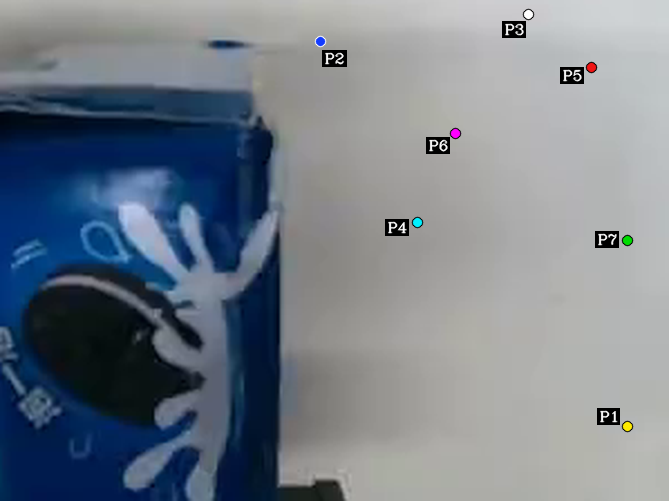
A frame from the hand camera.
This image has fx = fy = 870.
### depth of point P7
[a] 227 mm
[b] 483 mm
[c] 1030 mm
[a] 227 mm

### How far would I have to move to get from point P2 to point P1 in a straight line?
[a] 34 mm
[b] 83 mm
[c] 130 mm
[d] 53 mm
[c] 130 mm

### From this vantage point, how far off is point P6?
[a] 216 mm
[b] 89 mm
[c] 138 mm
[a] 216 mm

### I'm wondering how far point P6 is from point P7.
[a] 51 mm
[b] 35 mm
[a] 51 mm

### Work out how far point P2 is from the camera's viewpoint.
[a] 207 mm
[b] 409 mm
[a] 207 mm

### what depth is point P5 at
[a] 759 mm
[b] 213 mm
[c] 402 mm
[b] 213 mm

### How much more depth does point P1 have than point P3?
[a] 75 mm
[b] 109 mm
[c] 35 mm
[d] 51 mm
[c] 35 mm

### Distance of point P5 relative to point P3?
20 mm.

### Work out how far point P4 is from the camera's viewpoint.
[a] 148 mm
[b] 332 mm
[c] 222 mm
[c] 222 mm

